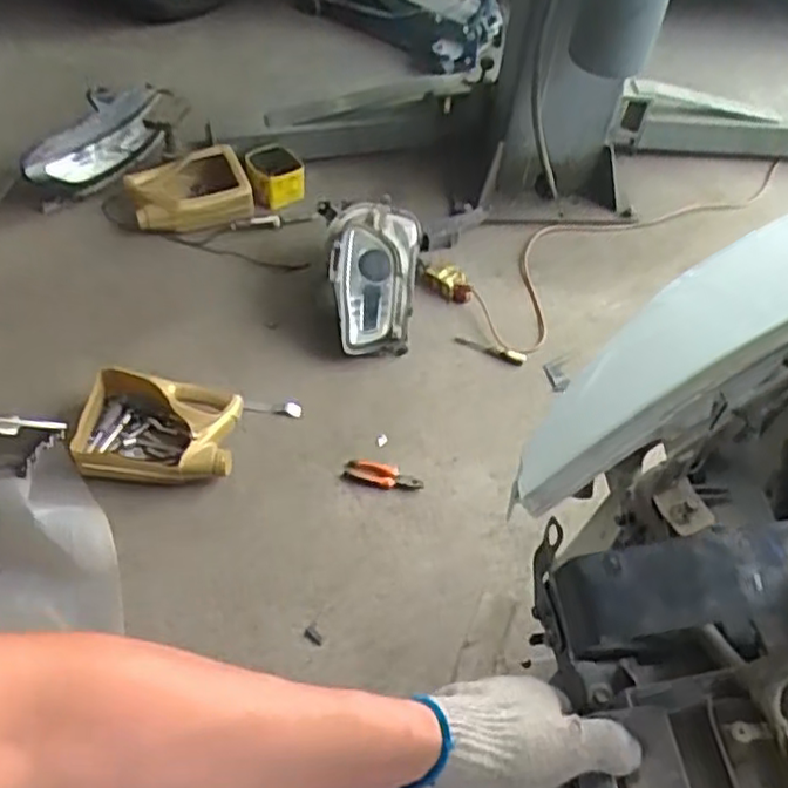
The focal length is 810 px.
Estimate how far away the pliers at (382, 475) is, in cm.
158.1
